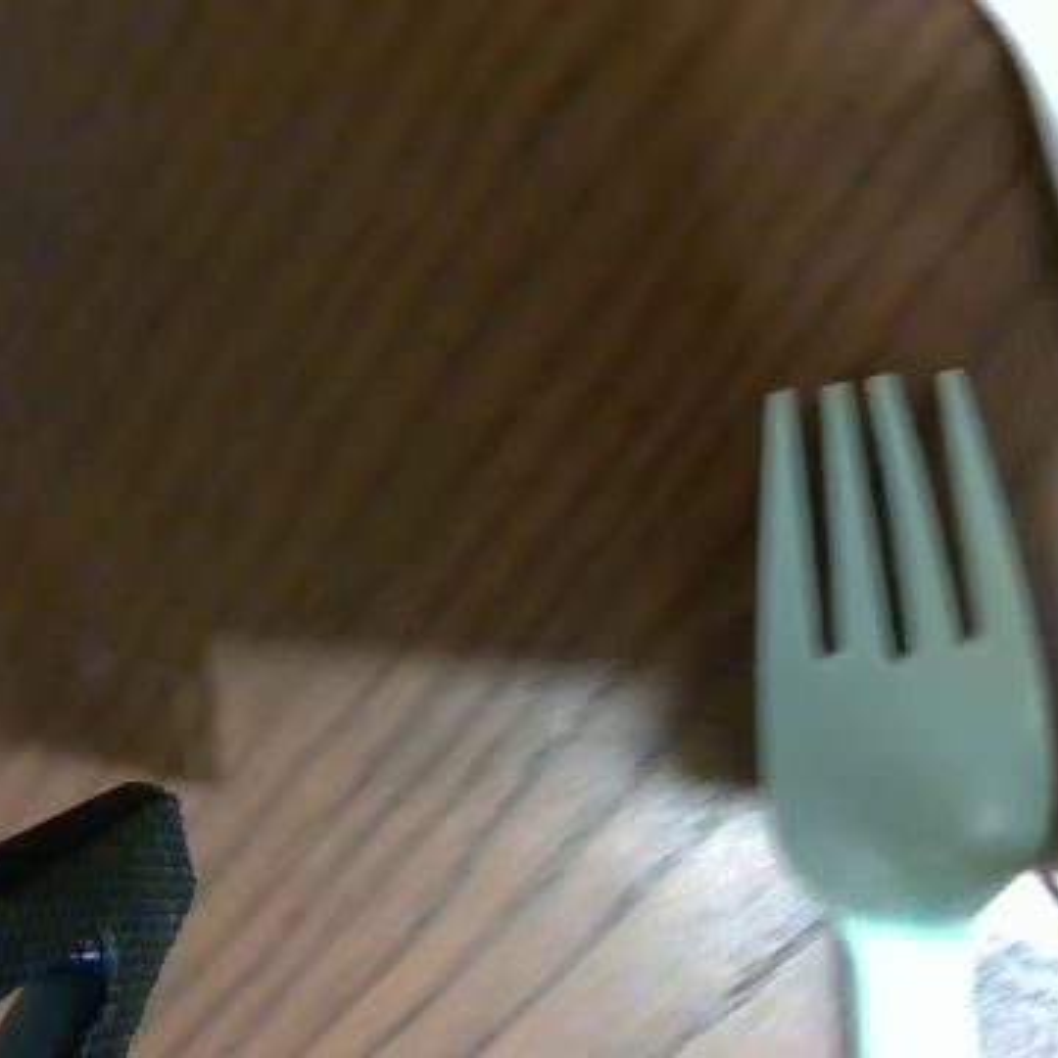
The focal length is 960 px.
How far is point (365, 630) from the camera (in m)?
0.099
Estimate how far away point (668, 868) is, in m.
0.104
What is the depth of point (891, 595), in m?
0.087
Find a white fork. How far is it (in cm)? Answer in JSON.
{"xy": [906, 736], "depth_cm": 8.5}
